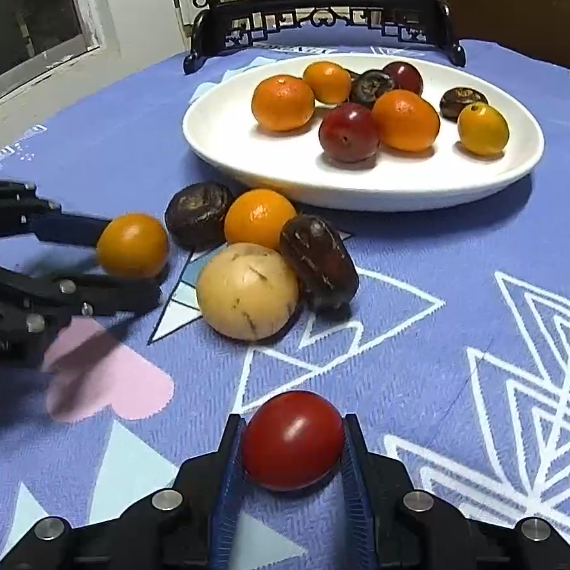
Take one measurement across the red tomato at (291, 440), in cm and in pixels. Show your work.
Real span ≈ 3.0 cm
Edge pixels: (286, 391), (298, 491)
Span in the image = √((298 − 286)² + (491 − 391)²) = 101 px
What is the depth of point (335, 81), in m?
0.253
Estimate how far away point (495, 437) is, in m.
0.128
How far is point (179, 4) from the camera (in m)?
1.100
